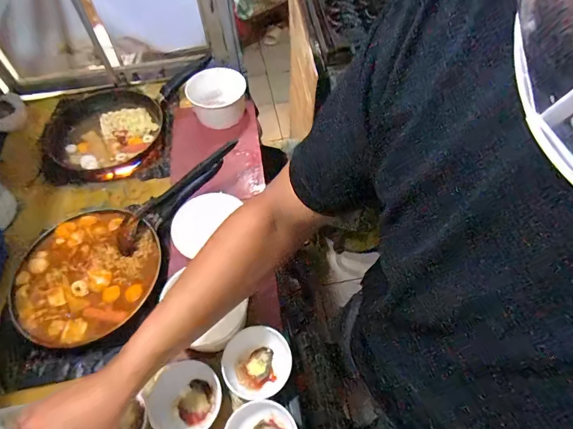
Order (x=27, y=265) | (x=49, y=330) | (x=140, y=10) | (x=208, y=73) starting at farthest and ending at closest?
(x=140, y=10) > (x=208, y=73) > (x=27, y=265) > (x=49, y=330)

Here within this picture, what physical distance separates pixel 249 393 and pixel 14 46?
2.724 feet

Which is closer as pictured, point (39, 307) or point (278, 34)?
point (39, 307)

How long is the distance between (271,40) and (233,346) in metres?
2.457

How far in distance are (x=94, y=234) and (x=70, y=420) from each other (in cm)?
34.9

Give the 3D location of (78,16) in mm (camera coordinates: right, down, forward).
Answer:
(-439, -418, 792)

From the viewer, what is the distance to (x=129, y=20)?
120.0 cm

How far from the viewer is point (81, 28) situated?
818 mm

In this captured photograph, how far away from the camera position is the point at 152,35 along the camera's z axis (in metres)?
1.321

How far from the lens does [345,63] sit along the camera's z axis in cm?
99.0

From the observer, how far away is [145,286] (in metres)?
0.590

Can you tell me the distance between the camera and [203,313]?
43.2 centimetres

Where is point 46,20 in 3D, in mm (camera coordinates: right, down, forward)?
(-494, -398, 770)

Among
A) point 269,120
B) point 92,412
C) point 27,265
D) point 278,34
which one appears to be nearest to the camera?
point 92,412

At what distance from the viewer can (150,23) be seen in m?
1.255

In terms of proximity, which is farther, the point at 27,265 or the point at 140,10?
the point at 140,10

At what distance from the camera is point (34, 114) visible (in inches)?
34.13

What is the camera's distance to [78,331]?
1.828 ft

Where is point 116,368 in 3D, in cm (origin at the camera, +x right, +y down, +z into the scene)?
(-17.5, 15.9, 38.6)

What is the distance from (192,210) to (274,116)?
1583 millimetres

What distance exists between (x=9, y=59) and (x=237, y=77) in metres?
0.485

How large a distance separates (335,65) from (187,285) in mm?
776

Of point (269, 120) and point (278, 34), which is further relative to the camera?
point (278, 34)
